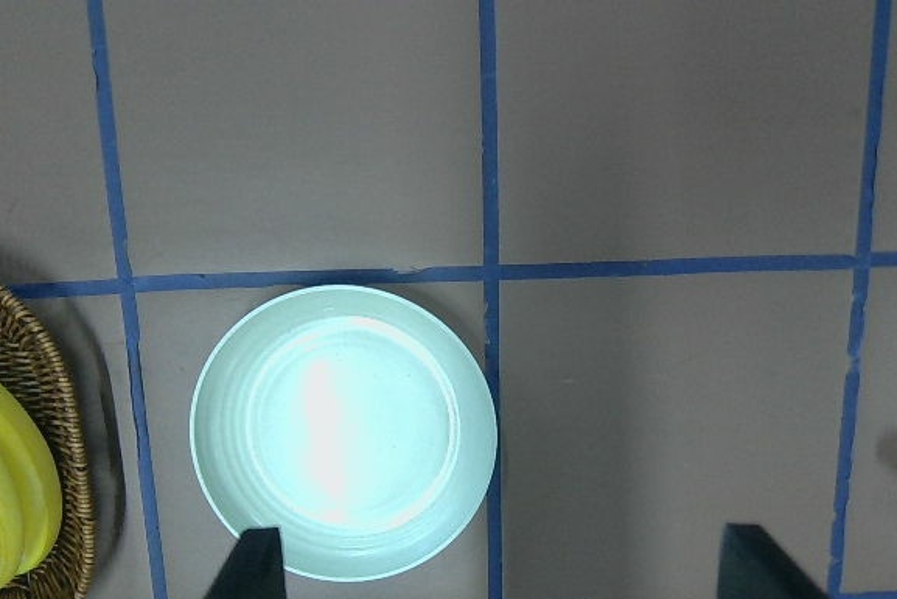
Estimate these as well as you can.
**Question:** Determine whether the empty mint-green plate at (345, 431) is within 20 cm of the end-effector fingertips. Return JSON.
**Answer:** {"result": false}

